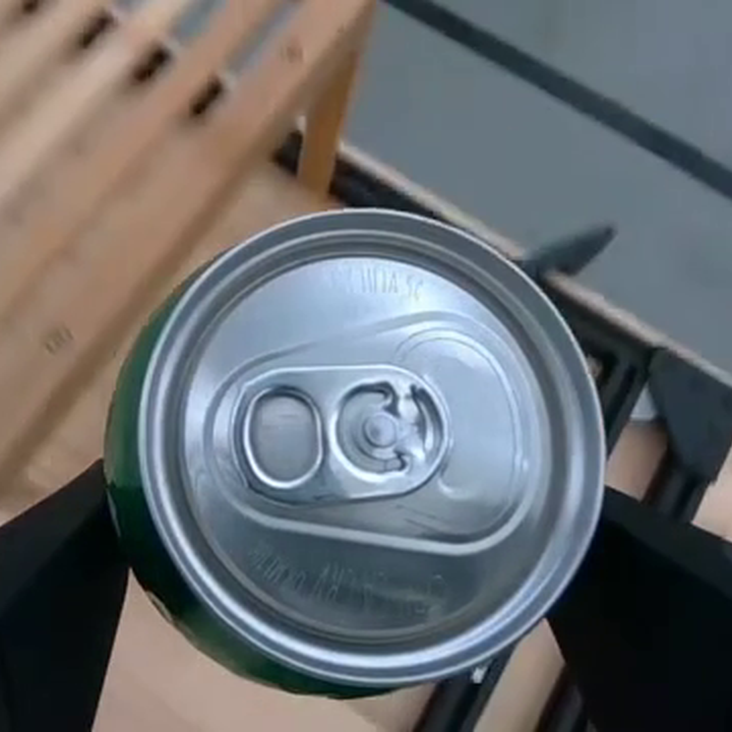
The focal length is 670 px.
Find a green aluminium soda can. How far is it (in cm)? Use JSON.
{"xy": [352, 456], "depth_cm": 7.7}
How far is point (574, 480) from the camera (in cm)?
8.0
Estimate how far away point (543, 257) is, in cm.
40.0
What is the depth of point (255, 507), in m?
0.076
